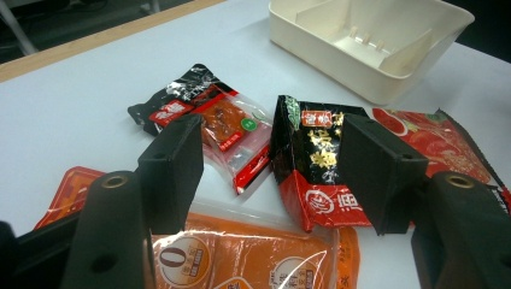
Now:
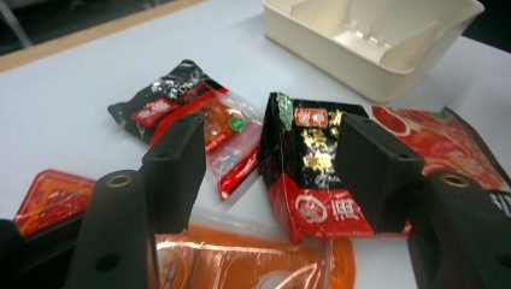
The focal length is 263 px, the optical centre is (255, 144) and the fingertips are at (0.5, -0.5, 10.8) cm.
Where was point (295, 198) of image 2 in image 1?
[305, 192]
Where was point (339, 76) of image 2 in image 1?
[341, 80]
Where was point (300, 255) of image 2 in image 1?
[311, 243]
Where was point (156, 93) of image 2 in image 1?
[171, 95]
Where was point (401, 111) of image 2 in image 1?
[399, 113]
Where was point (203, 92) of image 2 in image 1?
[214, 94]
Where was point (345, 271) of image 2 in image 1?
[351, 257]
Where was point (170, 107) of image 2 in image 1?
[185, 109]
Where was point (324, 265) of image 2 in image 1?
[333, 251]
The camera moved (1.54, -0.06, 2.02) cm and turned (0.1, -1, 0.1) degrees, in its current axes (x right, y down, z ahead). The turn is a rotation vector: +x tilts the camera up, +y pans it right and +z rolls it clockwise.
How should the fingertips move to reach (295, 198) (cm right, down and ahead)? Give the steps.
In image 1: (305, 192)
Lens distortion: small
Corrected for the turn = (305, 192) rotated by (-0.1, 1, -0.1) degrees = (310, 193)
Shift in x = 310 - 295 = 15 px
Pixels from centre = 310 - 255 = 55 px
Depth = (focal length × move right - pixels from centre × move ahead) / shift = (263 × 1.54 - 55 × 2.02) / 15 = (405.02 - 111.1) / 15 = 293.92 / 15 = 19.6 cm
Right of the camera = (x - centre x) × depth / focal length = (295 - 255) × 19.6 / 263 = 3.0 cm
Down from the camera = (y - centre y) × depth / focal length = (198 - 144) × 19.6 / 263 = 4.0 cm
Offset = (right, down, depth) - fingertips = (3.0, 4.0, 19.6) - (0.5, -0.5, 10.8) = (2.5, 4.5, 8.8) cm
Is that point where the fingertips would close? no
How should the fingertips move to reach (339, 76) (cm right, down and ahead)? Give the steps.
In image 1: (341, 80)
Lens distortion: small
Corrected for the turn = (341, 80) rotated by (-0.1, 1, -0.1) degrees = (346, 80)
Shift in x = 346 - 339 = 7 px, too small to triangulate
Depth by eye ≈ 32.6 cm
Right of the camera = (x - centre x) × depth / focal length = (339 - 255) × 32.6 / 263 = 10.4 cm
Down from the camera = (y - centre y) × depth / focal length = (76 - 144) × 32.6 / 263 = -8.4 cm
Offset = (right, down, depth) - fingertips = (10.4, -8.4, 32.6) - (0.5, -0.5, 10.8) = (9.9, -7.9, 21.8) cm
Is that point where the fingertips would close? no
